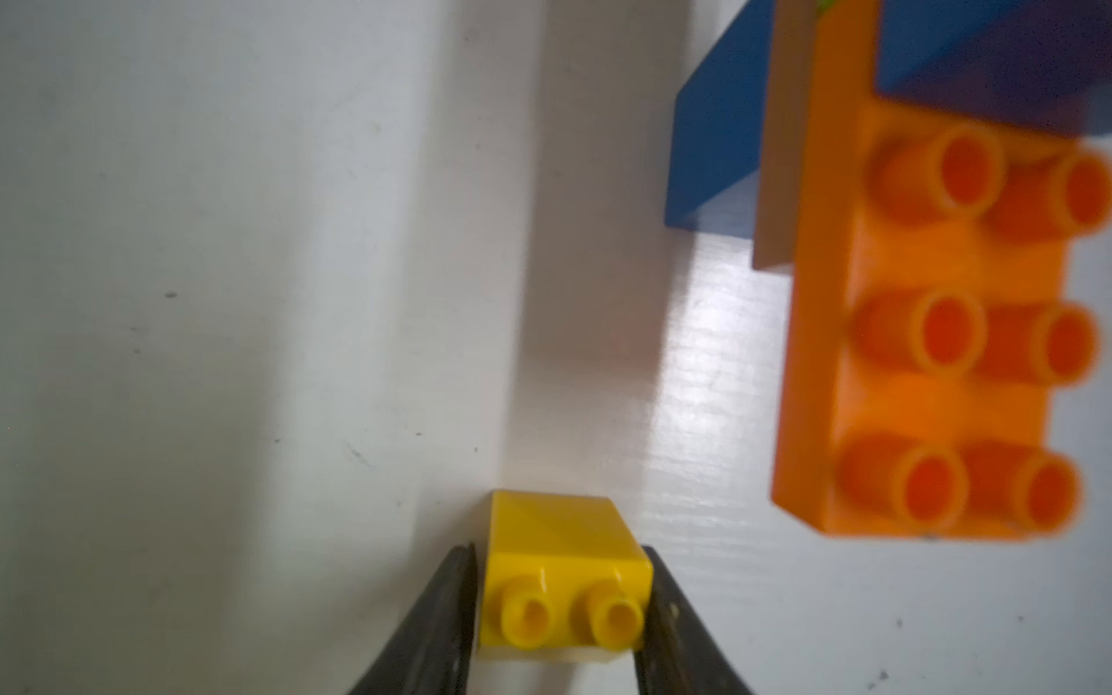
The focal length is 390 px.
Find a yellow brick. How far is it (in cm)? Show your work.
Position in the image: (569, 568)
Endpoints: (486, 573), (651, 585)
Apparent size = √((651 − 486)² + (585 − 573)²) = 165 px
Actual size ≈ 3.2 cm
Depth = focal length × actual size ÷ apparent size = 390 × 3.2 ÷ 165 = 7.6 cm
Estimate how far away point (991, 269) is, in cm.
4.6
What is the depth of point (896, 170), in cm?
4.3
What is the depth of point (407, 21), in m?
0.091
